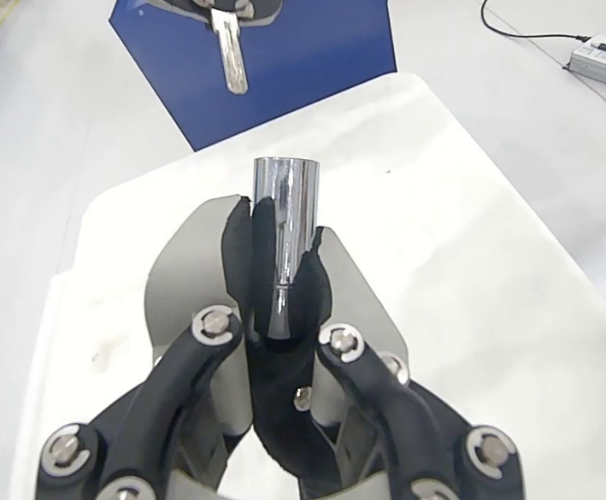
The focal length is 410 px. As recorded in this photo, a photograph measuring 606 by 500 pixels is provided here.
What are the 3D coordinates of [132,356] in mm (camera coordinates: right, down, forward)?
(-188, 118, 445)

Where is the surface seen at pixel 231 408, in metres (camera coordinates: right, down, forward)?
(-0.016, 0.035, 0.089)

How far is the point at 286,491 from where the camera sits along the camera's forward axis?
353 mm

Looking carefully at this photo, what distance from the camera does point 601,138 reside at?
118.2 cm

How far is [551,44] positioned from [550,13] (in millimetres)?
228

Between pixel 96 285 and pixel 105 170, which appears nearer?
pixel 96 285

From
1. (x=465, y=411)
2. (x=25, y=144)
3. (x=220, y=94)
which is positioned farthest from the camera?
(x=25, y=144)

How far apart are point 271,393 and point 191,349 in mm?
38

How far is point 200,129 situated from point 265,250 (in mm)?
685

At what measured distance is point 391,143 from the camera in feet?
1.837

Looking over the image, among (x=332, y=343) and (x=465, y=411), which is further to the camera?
(x=465, y=411)

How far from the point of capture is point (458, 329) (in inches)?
15.40

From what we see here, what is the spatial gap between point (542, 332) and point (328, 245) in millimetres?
326

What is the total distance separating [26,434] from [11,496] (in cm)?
6.1

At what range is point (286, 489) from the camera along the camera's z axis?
35.4 cm

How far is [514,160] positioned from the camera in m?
1.233

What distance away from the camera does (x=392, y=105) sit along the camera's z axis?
603 millimetres

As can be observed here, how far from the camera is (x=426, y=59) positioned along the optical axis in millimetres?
1648

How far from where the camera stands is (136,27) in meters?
0.591

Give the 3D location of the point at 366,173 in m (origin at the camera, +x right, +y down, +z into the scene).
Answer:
(0.083, -0.100, 0.542)

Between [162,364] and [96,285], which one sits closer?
[162,364]

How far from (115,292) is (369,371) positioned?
0.493m

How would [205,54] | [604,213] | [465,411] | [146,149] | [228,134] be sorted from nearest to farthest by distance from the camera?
[465,411], [205,54], [228,134], [604,213], [146,149]
